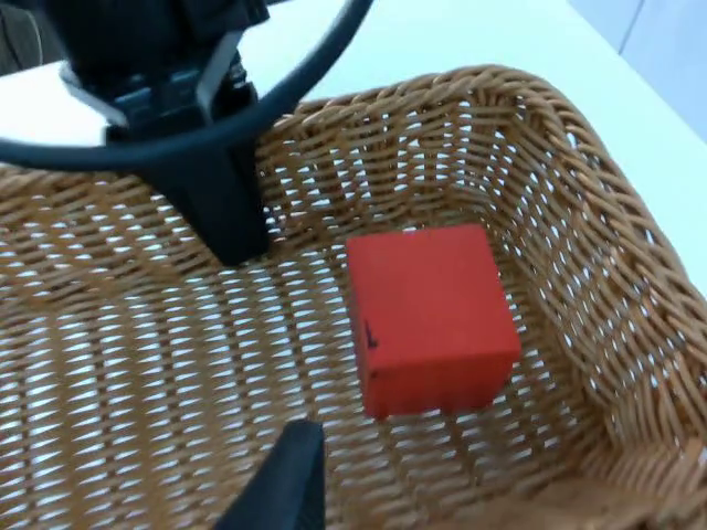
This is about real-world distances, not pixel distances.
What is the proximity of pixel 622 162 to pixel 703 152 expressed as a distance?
0.267ft

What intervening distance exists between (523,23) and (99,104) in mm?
620

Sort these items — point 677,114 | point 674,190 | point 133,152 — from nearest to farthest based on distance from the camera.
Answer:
point 133,152
point 674,190
point 677,114

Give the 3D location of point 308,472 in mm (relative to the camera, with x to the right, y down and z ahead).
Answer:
(-6, 26, 94)

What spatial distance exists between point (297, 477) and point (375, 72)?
0.639m

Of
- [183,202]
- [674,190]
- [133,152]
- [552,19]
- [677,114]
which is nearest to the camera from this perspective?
[133,152]

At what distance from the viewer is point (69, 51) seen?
0.211 m

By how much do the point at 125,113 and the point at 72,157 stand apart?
22mm

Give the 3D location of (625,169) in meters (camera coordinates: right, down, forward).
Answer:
(0.253, -0.106, 0.629)

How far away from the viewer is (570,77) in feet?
2.267

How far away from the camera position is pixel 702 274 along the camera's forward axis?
0.570 metres

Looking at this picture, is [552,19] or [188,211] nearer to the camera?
[188,211]

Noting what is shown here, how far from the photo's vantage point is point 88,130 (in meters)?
0.619

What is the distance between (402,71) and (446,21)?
0.094 meters

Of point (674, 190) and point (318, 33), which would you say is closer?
point (674, 190)

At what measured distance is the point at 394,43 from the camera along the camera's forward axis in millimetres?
708

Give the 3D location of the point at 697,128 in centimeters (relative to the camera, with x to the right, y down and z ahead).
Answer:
(33.7, -15.2, 66.3)

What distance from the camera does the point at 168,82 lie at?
0.738 feet

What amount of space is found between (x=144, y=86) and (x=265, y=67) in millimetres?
485

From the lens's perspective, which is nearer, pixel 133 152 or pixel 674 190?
pixel 133 152

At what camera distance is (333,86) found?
2.199 ft

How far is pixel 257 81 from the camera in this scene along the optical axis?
670 mm

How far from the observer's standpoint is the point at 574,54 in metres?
0.710
